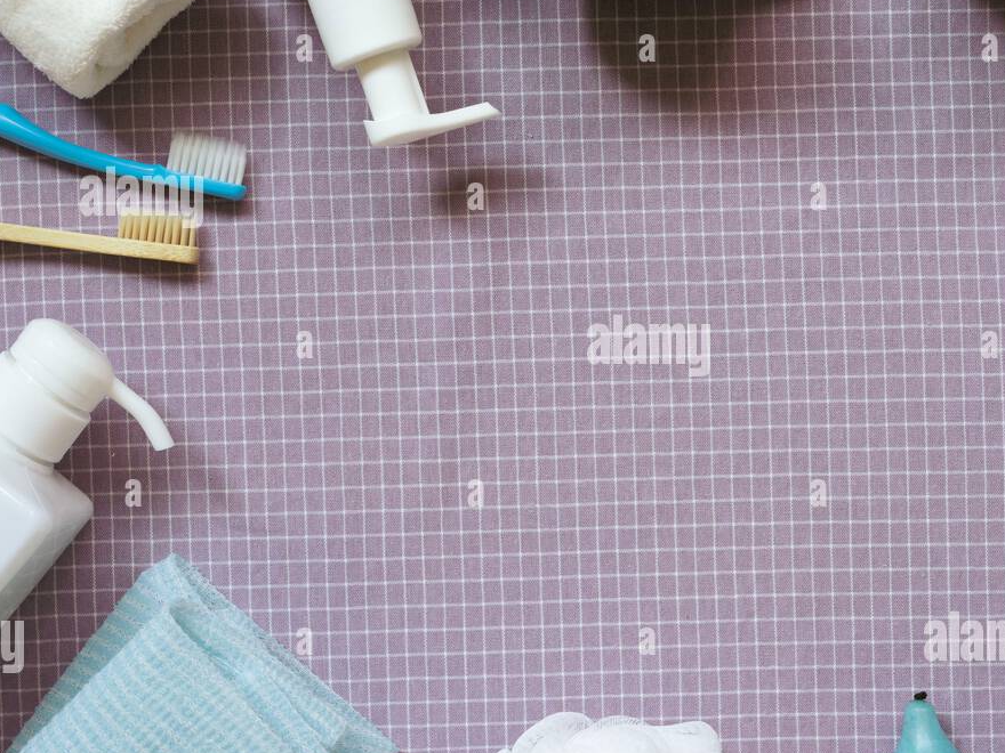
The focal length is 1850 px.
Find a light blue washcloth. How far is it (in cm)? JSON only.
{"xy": [182, 738], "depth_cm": 59.9}
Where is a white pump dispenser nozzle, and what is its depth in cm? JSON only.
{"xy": [372, 30], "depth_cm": 59.0}
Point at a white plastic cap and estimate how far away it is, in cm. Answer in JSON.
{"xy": [54, 393], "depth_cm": 58.9}
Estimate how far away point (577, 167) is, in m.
0.630
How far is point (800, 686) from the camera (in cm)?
63.1
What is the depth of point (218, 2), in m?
0.627
